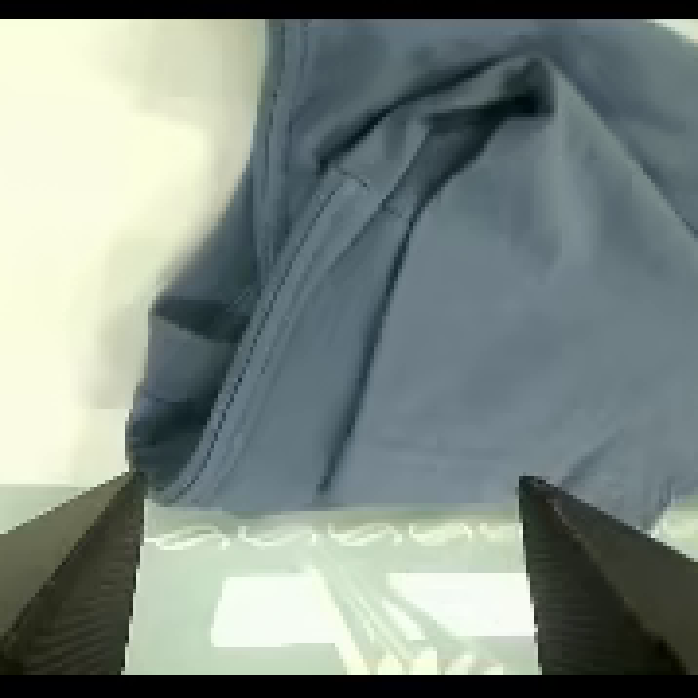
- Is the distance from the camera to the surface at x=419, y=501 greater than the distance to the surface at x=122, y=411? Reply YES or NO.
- YES
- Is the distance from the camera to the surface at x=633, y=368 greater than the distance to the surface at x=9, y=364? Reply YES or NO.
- YES
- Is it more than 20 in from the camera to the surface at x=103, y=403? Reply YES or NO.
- NO
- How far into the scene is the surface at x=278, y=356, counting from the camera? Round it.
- approx. 11 in
